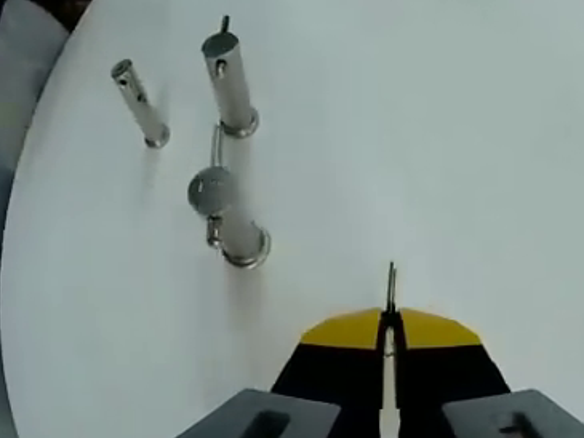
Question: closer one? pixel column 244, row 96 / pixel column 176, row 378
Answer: pixel column 176, row 378

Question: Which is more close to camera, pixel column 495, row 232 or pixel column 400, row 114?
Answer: pixel column 495, row 232

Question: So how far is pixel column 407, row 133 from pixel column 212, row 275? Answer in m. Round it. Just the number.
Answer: 0.14

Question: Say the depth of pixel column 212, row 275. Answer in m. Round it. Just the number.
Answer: 0.18

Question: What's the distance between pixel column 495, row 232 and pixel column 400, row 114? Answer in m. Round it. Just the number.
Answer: 0.10

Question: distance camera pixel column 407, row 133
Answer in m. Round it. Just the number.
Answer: 0.20

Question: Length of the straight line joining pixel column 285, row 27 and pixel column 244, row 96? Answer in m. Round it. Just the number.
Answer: 0.11

